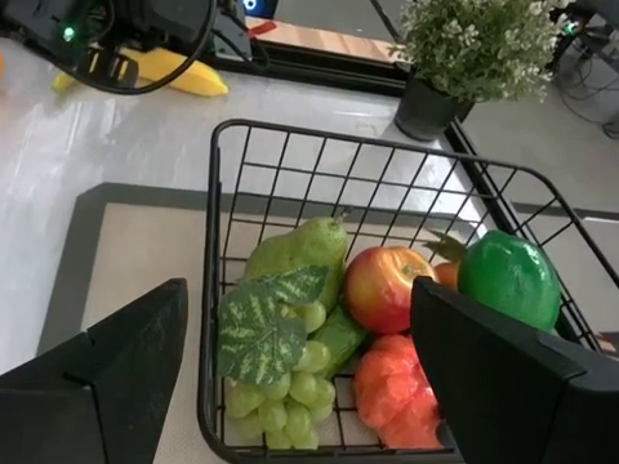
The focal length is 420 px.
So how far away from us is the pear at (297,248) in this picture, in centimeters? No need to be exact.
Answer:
29 centimeters
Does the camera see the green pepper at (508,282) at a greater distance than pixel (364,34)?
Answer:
no
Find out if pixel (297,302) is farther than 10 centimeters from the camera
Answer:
yes
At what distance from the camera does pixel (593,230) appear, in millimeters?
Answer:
2079 millimeters
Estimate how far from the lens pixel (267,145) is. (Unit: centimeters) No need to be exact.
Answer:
48 centimeters
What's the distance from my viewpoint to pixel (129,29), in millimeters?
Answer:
380 millimeters
